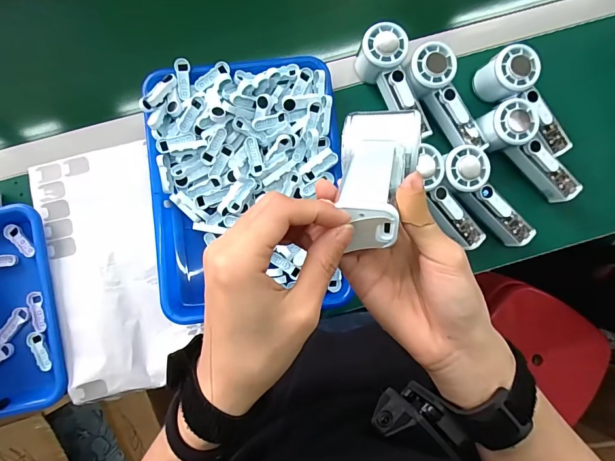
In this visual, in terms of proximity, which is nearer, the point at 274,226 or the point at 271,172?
the point at 274,226

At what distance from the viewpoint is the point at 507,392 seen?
9.35 inches

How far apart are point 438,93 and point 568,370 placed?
28.00 inches

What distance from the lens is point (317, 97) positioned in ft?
1.61

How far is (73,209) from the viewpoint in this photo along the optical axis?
47.6 cm

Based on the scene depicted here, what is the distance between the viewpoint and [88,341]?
452 mm

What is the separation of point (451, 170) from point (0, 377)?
0.63 metres

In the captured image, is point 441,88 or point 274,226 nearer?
point 274,226

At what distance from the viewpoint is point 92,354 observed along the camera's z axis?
45.2 cm

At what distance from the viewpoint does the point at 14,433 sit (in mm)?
641

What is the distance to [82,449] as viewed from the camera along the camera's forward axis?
0.83m

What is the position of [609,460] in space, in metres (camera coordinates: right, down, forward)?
(0.705, 0.542, 0.966)

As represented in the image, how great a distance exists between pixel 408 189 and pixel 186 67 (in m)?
0.39

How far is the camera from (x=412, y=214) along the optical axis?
0.22 meters

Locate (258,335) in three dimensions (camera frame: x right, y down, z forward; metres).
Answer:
(-0.024, 0.051, 0.180)

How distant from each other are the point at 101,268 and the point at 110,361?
0.390ft

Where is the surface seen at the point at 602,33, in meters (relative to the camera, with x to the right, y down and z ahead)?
(0.420, -0.284, 0.587)

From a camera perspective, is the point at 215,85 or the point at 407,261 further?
the point at 215,85

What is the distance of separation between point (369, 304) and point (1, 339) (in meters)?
0.48

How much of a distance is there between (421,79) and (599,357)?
0.76 metres

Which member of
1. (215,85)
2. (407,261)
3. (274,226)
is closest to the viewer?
(274,226)

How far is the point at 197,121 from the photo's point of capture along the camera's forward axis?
0.47 meters

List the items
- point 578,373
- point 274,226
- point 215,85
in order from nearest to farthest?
1. point 274,226
2. point 215,85
3. point 578,373
